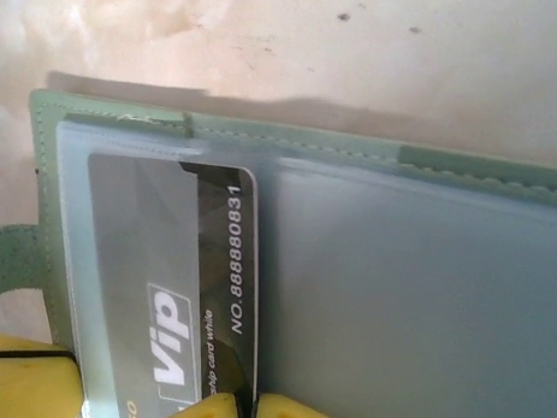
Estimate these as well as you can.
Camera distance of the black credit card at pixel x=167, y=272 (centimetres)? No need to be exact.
Depth: 10 cm.
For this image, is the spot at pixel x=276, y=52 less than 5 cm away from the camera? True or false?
false
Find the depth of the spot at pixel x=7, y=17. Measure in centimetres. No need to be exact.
The spot at pixel x=7, y=17 sits about 14 cm away.
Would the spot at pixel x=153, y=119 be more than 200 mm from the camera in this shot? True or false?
false
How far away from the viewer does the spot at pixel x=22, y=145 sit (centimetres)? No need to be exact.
The depth is 14 cm.
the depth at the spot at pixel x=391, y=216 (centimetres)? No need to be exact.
The camera is 8 cm from the spot at pixel x=391, y=216.
